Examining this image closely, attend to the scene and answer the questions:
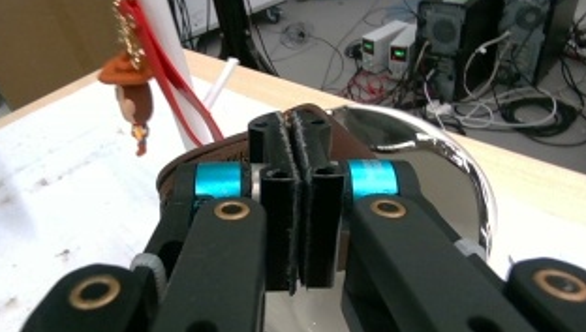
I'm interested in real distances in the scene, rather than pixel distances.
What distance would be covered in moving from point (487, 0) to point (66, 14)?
1643 millimetres

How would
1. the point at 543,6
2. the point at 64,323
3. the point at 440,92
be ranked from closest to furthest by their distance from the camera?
1. the point at 64,323
2. the point at 543,6
3. the point at 440,92

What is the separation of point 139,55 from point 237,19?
3.691ft

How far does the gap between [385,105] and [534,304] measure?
1.582m

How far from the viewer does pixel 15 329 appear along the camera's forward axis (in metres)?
0.262

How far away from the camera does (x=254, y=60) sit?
1.417 m

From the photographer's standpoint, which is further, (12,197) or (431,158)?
(12,197)

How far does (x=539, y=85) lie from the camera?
1.547m

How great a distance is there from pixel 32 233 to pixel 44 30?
1703mm

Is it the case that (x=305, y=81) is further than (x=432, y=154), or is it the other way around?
(x=305, y=81)

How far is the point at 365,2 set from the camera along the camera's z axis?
98.63 inches

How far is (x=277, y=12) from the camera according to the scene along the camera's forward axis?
8.203 ft

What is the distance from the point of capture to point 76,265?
0.300 m

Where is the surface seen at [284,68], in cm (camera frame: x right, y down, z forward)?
(-4.6, -47.5, 199.8)

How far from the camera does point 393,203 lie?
0.077 metres

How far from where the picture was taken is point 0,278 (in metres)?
0.299

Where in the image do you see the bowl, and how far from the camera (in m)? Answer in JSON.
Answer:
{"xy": [442, 175], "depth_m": 0.180}

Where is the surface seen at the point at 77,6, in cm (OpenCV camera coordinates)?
(-94.0, -69.9, 169.9)
